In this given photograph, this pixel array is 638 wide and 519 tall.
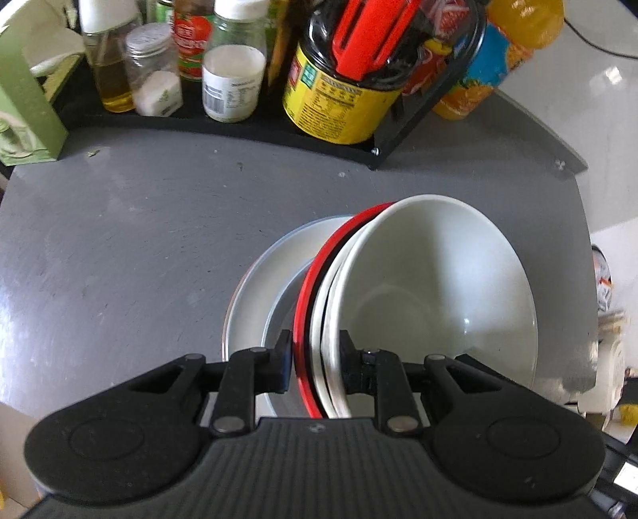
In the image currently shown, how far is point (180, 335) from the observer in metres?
0.208

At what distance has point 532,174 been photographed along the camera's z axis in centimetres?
39.6

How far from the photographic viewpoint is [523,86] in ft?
1.061

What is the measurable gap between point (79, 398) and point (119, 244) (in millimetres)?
138

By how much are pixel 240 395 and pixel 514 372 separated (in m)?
0.171

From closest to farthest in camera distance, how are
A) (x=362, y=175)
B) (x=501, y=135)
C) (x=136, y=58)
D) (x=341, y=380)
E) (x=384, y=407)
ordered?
(x=384, y=407)
(x=341, y=380)
(x=136, y=58)
(x=362, y=175)
(x=501, y=135)

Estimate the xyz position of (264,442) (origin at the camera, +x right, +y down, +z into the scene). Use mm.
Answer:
(-11, 36, 52)

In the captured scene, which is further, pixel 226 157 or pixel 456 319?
pixel 226 157

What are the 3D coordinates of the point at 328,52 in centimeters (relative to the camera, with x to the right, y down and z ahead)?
(0.9, -15.0, 17.0)

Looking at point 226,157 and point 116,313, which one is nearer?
point 116,313

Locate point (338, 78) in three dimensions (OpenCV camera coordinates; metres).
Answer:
(0.016, -0.134, 0.181)

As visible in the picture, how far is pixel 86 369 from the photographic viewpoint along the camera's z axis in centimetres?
17.7

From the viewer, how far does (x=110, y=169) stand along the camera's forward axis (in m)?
0.215

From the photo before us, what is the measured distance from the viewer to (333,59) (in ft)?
0.562

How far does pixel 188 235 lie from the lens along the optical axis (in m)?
0.226

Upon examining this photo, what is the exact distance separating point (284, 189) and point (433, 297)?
15.7 cm

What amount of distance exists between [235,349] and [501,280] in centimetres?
17.9

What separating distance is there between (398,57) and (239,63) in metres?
0.125

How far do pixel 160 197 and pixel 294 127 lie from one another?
13.6 cm

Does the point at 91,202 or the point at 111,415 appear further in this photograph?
the point at 91,202

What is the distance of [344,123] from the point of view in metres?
0.224

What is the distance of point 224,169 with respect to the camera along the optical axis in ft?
0.808

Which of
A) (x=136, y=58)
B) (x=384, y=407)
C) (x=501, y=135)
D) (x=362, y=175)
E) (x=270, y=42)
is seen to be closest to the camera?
(x=384, y=407)
